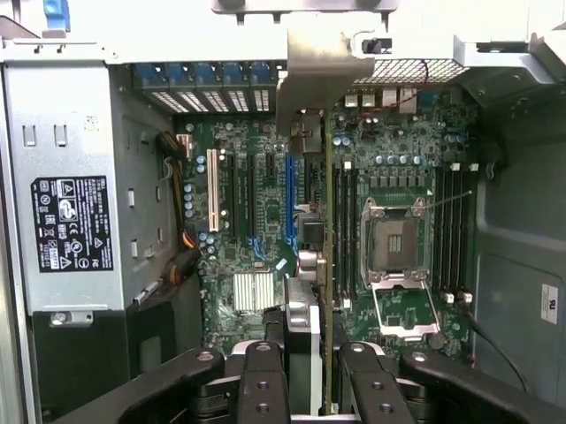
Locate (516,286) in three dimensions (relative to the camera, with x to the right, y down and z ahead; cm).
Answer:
(22.2, 6.7, 32.7)

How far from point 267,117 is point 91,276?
0.752ft

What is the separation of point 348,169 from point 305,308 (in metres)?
0.253

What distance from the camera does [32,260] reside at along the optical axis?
9.14 inches

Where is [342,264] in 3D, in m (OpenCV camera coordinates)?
(0.066, 0.053, 0.382)

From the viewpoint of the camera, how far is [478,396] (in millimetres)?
83

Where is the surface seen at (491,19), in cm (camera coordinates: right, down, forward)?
(23.4, -22.0, 38.5)

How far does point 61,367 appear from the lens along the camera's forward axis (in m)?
0.240

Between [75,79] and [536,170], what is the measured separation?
0.364 m

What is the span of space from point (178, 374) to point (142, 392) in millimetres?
10

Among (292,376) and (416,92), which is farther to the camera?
(416,92)

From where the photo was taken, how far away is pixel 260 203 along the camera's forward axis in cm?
37.8

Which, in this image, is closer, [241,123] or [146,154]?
[146,154]

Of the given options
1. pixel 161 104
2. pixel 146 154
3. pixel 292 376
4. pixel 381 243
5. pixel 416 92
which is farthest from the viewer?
pixel 381 243

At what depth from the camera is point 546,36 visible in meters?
0.228

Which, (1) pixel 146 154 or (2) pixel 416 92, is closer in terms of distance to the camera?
(1) pixel 146 154

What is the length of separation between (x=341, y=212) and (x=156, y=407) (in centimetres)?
31.4

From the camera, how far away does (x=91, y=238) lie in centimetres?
23.2

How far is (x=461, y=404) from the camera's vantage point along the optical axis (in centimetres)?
8.8

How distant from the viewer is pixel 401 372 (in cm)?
9.9

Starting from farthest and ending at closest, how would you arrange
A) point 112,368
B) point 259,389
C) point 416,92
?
point 416,92 → point 112,368 → point 259,389

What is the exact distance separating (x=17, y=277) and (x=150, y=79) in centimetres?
16.6

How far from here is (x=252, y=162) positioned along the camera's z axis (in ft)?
1.204
